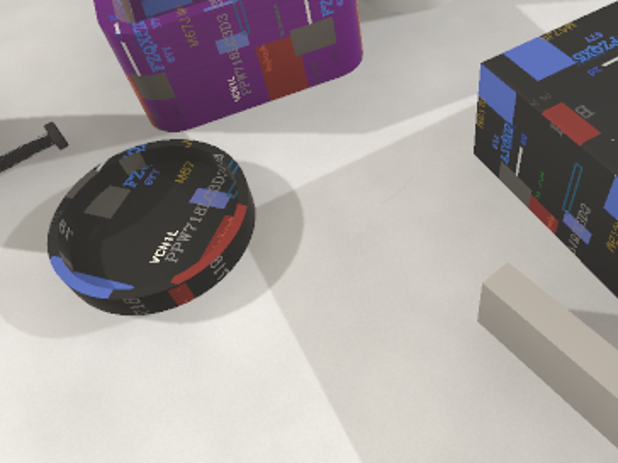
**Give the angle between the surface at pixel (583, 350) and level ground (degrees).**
approximately 0°

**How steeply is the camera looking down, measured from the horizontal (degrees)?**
approximately 52°

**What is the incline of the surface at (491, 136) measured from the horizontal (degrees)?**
approximately 90°

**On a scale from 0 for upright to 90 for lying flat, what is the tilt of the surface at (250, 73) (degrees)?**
approximately 0°

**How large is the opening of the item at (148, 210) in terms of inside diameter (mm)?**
approximately 62 millimetres

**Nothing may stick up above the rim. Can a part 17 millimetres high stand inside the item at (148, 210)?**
no

